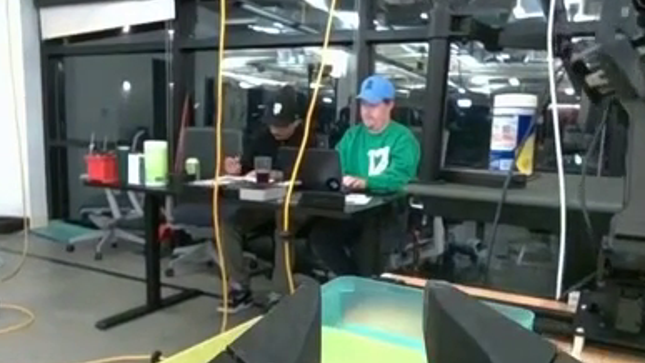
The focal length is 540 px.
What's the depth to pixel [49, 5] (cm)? 472.6 cm
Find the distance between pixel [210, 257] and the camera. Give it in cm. 377.0 cm
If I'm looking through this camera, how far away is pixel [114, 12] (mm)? 4442 mm
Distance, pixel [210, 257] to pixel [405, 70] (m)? 1.843 m
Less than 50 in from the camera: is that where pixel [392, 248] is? no
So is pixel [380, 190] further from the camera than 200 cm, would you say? yes
